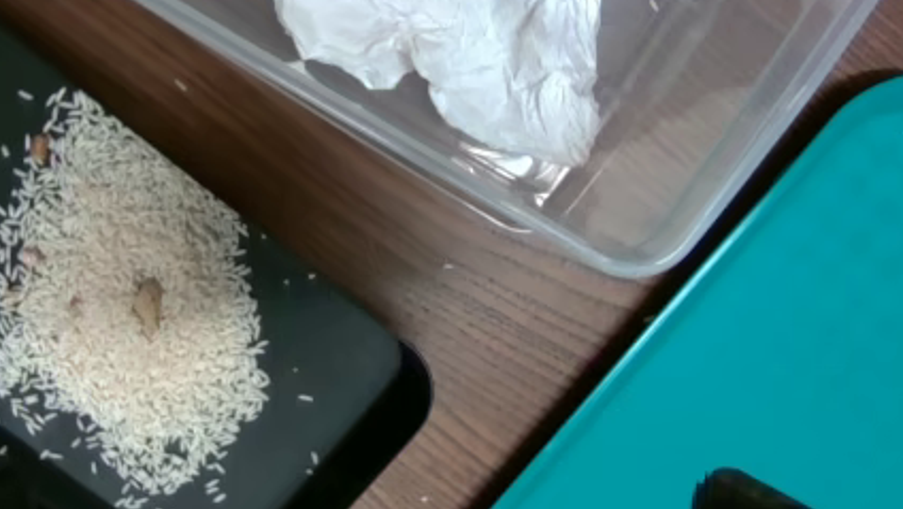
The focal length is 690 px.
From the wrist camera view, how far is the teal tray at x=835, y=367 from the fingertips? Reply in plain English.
The teal tray at x=835, y=367 is located 30.0 cm from the end effector's fingertips.

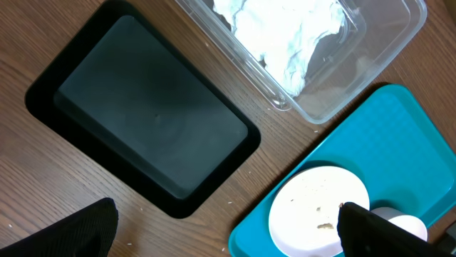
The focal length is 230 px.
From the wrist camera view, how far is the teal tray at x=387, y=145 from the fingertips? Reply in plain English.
The teal tray at x=387, y=145 is located 42.9 cm from the end effector's fingertips.

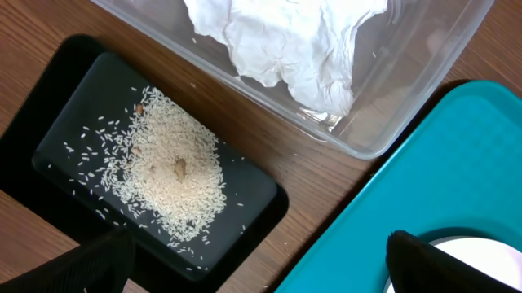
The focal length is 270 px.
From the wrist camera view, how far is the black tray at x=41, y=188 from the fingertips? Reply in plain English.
The black tray at x=41, y=188 is located 33.6 cm from the end effector's fingertips.

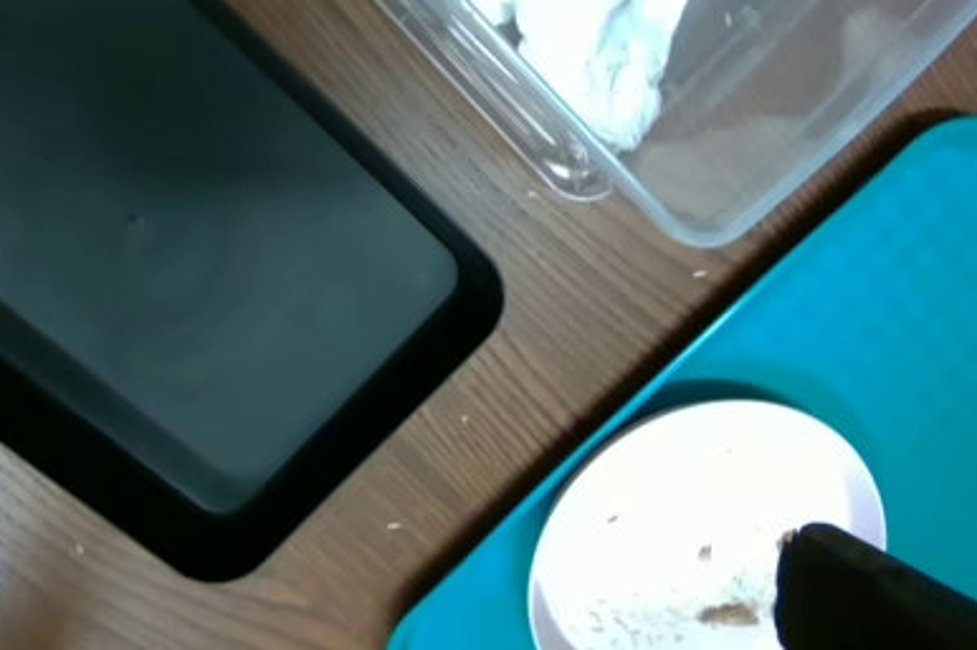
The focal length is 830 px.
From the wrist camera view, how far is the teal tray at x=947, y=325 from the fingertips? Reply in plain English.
The teal tray at x=947, y=325 is located 42.7 cm from the end effector's fingertips.

